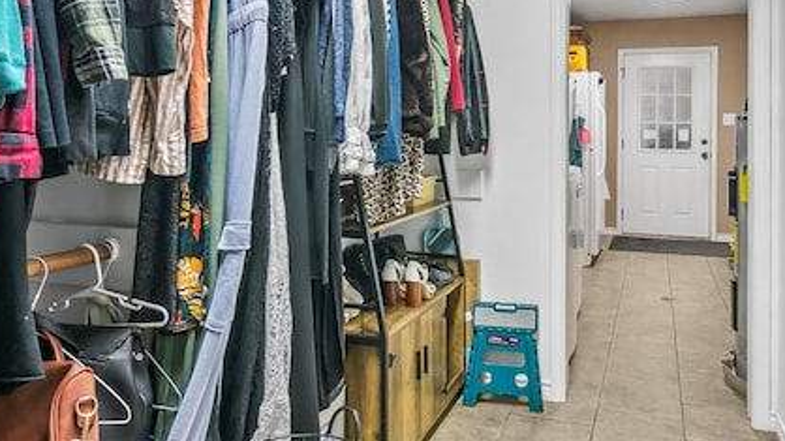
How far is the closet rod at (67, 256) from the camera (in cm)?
118.5
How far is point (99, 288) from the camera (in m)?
1.142
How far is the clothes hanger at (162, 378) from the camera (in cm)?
120.4
